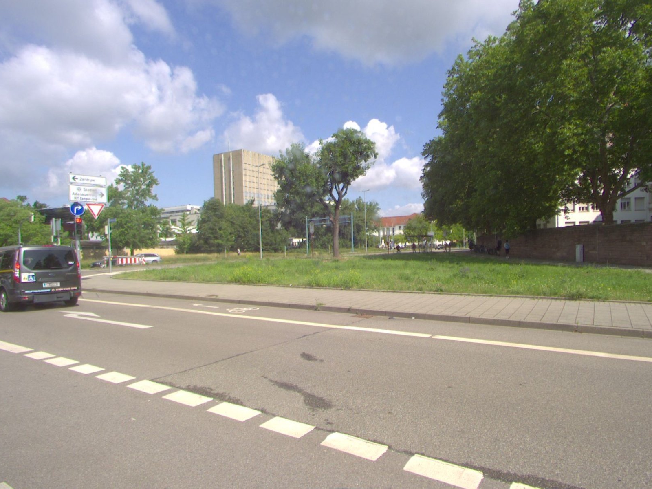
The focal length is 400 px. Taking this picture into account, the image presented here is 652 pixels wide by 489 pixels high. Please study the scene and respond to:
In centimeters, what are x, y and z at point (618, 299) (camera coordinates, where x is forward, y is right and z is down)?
(940, 710, 129)

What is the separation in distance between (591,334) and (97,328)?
31.7 feet

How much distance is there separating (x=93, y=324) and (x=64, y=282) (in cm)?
409

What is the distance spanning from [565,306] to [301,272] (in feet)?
40.4

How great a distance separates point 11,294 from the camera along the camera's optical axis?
11160mm

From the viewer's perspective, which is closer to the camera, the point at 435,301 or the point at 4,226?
the point at 435,301

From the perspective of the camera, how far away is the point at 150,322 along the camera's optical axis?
9.13 m

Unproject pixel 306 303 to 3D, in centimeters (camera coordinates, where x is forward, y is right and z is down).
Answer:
(1111, -54, 159)

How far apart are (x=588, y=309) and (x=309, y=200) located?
25.4 meters

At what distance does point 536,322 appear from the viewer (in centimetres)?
776

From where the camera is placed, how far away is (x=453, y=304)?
10.0 meters

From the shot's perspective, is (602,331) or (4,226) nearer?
(602,331)

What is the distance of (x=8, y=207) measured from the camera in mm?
49526

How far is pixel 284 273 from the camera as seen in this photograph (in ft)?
63.6

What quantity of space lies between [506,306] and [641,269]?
14.7 m

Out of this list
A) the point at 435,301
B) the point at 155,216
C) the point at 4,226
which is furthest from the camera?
the point at 155,216

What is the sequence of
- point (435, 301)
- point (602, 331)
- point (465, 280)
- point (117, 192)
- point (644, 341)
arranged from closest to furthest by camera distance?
point (644, 341) < point (602, 331) < point (435, 301) < point (465, 280) < point (117, 192)

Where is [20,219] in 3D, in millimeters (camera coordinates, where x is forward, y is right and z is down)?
(48180, -35498, -2809)

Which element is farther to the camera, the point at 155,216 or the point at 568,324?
the point at 155,216

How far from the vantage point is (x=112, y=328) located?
837cm

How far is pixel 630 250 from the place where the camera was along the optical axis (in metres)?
21.3

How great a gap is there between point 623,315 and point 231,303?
32.7 feet

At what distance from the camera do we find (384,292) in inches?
500
